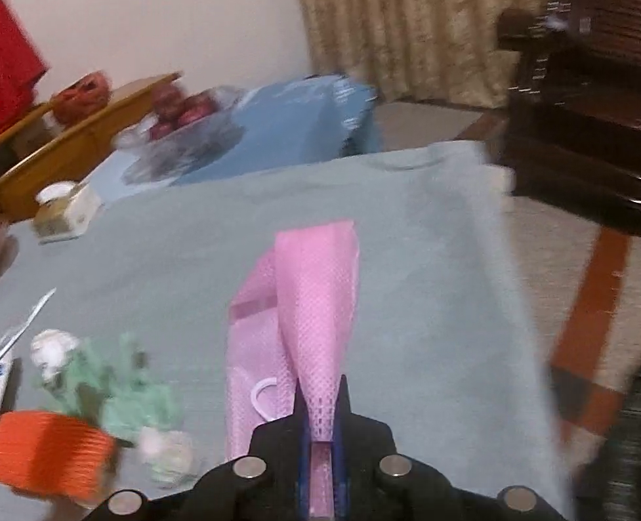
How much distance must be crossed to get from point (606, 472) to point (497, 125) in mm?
1909

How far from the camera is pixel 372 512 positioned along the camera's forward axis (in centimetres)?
6.4

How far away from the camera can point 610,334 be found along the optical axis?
2.540 ft

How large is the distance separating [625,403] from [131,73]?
2.04 meters

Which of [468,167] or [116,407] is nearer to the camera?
[116,407]

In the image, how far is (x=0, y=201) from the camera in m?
1.03

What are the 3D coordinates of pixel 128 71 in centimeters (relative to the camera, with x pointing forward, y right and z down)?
(160.1, -89.6, -90.2)

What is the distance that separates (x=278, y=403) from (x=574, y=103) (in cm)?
128.4

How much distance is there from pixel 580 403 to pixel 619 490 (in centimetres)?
67.7

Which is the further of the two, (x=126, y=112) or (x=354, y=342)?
(x=126, y=112)

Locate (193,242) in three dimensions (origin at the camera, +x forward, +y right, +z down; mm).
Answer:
(474, -154, -23)

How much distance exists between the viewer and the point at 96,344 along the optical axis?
0.37 m

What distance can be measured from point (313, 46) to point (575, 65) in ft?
5.52

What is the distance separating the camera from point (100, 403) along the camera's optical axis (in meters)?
0.28

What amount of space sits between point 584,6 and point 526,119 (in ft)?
2.35

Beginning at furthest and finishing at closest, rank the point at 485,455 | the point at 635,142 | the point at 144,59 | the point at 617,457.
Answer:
the point at 144,59, the point at 635,142, the point at 485,455, the point at 617,457

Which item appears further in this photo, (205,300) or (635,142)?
(635,142)

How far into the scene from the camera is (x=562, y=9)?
117.0cm

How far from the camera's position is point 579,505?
166mm

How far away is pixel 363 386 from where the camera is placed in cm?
27.5

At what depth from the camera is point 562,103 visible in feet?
3.23

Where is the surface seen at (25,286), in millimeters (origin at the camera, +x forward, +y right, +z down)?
(518, -471, 34)

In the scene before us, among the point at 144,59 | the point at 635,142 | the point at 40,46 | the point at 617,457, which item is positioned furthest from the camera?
the point at 144,59
